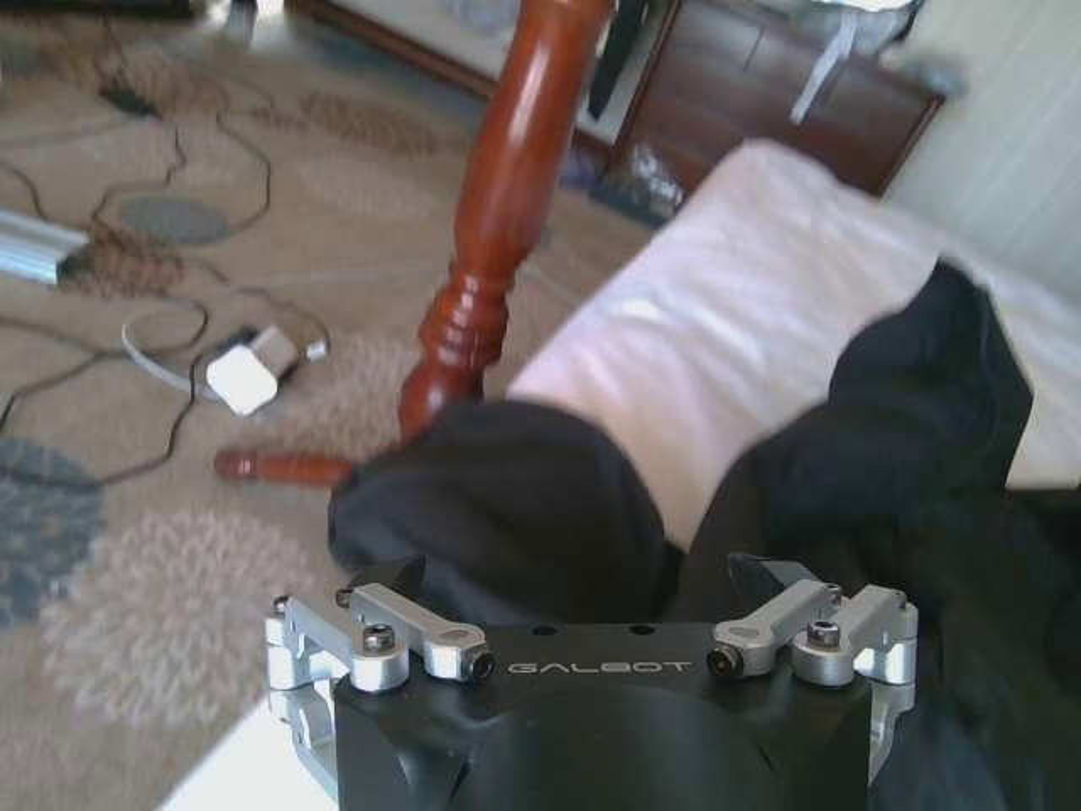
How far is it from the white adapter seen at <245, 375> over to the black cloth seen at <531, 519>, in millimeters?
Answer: 1014 mm
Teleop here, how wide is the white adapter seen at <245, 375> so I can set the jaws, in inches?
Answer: 4.2 in
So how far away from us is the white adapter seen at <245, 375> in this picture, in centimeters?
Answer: 116.9 cm
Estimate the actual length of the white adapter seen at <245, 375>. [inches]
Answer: 6.8 in
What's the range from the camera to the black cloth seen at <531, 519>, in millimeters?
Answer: 306 mm
